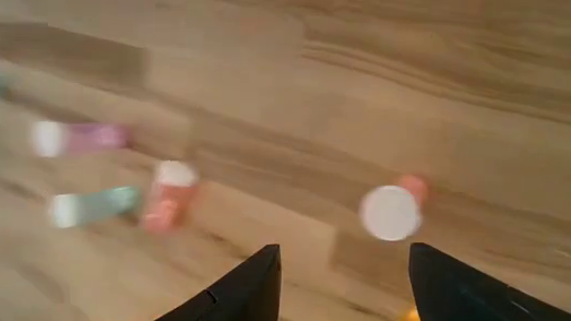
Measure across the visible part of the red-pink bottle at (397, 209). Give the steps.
Real span ≈ 2.6 cm
Opposite edges: (385, 186), (410, 235)
Span in pixels = √((410 - 385)² + (235 - 186)²) = 55 px
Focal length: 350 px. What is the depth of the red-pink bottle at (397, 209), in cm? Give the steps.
Depth = focal length × real span / span in pixels = 350 × 2.6 / 55 = 16.5 cm
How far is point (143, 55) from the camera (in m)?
0.288
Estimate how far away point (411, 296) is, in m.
0.239
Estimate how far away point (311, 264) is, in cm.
26.4
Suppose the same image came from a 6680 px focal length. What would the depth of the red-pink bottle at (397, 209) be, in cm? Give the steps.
Depth = focal length × real span / span in pixels = 6680 × 2.6 / 55 = 315.8 cm
